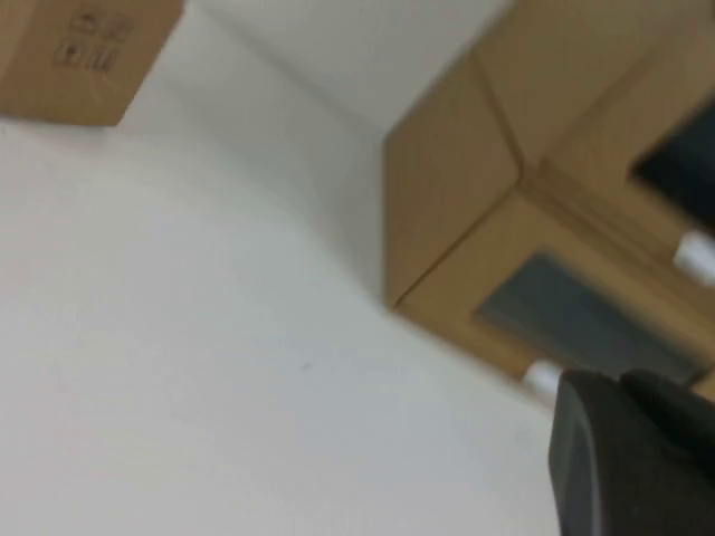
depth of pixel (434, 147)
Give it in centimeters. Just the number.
59.0
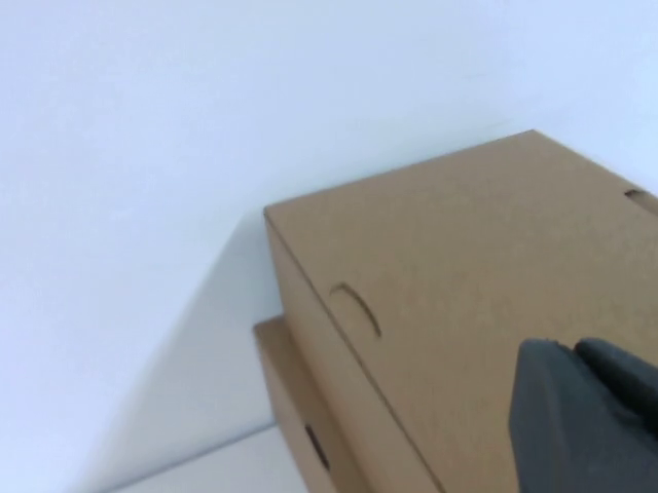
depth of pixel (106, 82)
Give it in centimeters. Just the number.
41.1
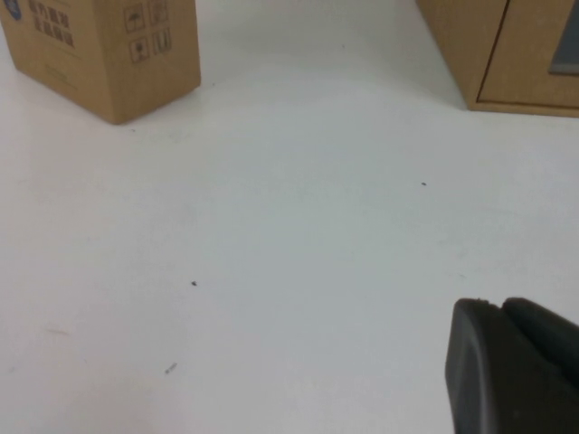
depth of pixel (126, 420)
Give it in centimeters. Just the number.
22.5
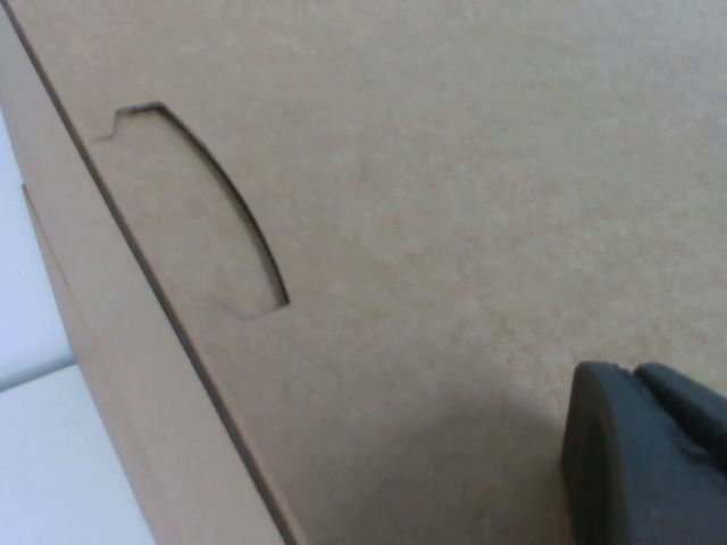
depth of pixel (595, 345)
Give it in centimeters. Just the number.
13.0
